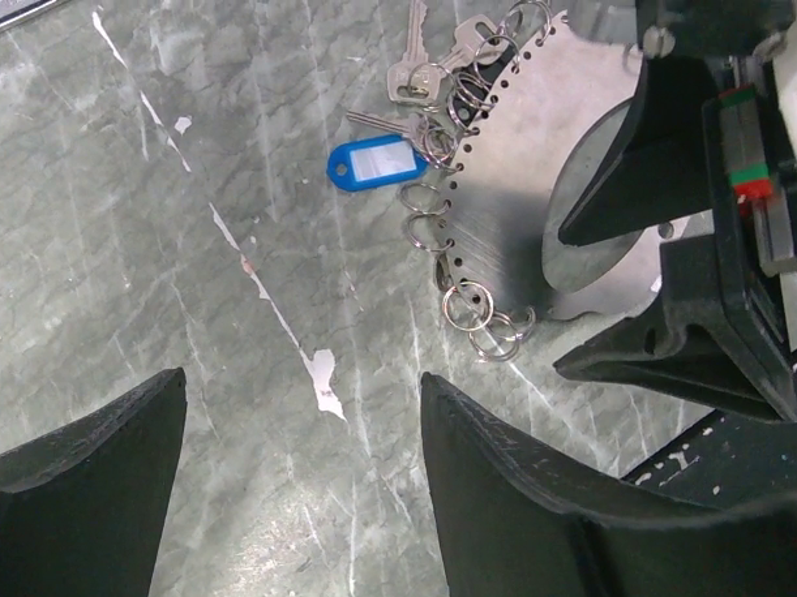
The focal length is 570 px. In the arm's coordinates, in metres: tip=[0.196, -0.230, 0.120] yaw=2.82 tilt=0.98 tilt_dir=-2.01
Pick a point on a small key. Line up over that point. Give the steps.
Small key: at (475, 29)
Spot straight below the gripper: (273, 373)
Error right in the image ~ 0.095 m
Error up in the image ~ 0.170 m
Image right, in the arm's axes = (cos(yaw), sin(yaw)) = (cos(2.82), sin(2.82)) = (-0.949, 0.316)
Image up, in the arm's axes = (-sin(yaw), cos(yaw)) = (-0.316, -0.949)
Move = error right * image right + error up * image up = 0.095 * (-0.949, 0.316) + 0.170 * (-0.316, -0.949) = (-0.144, -0.131) m
Goal = tip + move = (0.196, -0.230) + (-0.144, -0.131) = (0.052, -0.361) m
Length of the move = sqrt((-0.144)**2 + (-0.131)**2) = 0.195 m
Lined up before the move (within 0.02 m)? 0.195 >= 0.02, so no
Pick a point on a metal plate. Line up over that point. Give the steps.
Metal plate: at (574, 78)
Spot straight below the gripper: (273, 373)
Error right in the image ~ 0.148 m
Error up in the image ~ 0.150 m
Image right, in the arm's axes = (cos(yaw), sin(yaw)) = (cos(2.82), sin(2.82)) = (-0.949, 0.316)
Image up, in the arm's axes = (-sin(yaw), cos(yaw)) = (-0.316, -0.949)
Move = error right * image right + error up * image up = 0.148 * (-0.949, 0.316) + 0.150 * (-0.316, -0.949) = (-0.188, -0.096) m
Goal = tip + move = (0.196, -0.230) + (-0.188, -0.096) = (0.008, -0.326) m
Length of the move = sqrt((-0.188)**2 + (-0.096)**2) = 0.211 m
Lined up before the move (within 0.02 m)? 0.211 >= 0.02, so no
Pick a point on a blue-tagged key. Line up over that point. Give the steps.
Blue-tagged key: at (371, 163)
Spot straight below the gripper: (273, 373)
Error right in the image ~ 0.043 m
Error up in the image ~ 0.098 m
Image right, in the arm's axes = (cos(yaw), sin(yaw)) = (cos(2.82), sin(2.82)) = (-0.949, 0.316)
Image up, in the arm's axes = (-sin(yaw), cos(yaw)) = (-0.316, -0.949)
Move = error right * image right + error up * image up = 0.043 * (-0.949, 0.316) + 0.098 * (-0.316, -0.949) = (-0.072, -0.079) m
Goal = tip + move = (0.196, -0.230) + (-0.072, -0.079) = (0.124, -0.309) m
Length of the move = sqrt((-0.072)**2 + (-0.079)**2) = 0.107 m
Lined up before the move (within 0.02 m)? 0.107 >= 0.02, so no
